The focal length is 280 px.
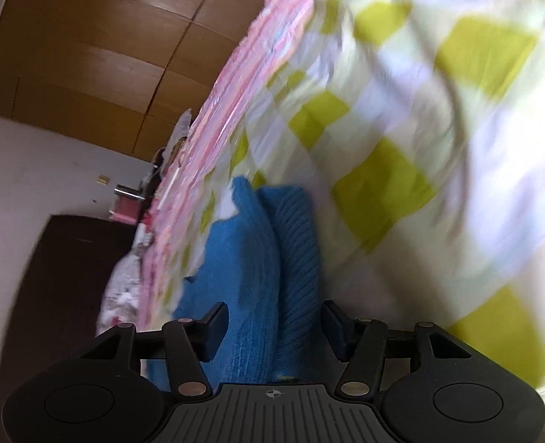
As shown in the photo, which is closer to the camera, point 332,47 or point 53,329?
point 332,47

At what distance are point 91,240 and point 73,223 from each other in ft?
0.573

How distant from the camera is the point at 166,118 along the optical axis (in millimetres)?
2030

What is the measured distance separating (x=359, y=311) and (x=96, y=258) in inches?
57.72

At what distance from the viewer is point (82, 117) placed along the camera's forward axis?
1.808 m

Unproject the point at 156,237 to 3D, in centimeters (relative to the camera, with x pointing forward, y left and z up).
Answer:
(100.1, 44.5, -5.7)

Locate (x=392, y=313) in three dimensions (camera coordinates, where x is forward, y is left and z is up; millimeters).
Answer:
(118, -57, -43)

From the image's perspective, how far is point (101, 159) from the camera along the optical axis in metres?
1.952

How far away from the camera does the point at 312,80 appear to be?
0.841 ft

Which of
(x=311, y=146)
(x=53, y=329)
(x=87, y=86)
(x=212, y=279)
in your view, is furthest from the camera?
(x=87, y=86)

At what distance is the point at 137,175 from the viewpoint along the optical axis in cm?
209.1

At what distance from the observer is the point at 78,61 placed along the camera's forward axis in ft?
4.896

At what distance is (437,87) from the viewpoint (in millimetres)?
123

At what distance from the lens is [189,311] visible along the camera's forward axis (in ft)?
1.000

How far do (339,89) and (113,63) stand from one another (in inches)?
86.13

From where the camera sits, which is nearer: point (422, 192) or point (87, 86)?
point (422, 192)

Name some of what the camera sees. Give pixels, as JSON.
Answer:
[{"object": "garment", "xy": [267, 251]}]

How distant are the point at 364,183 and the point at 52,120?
264.5 centimetres
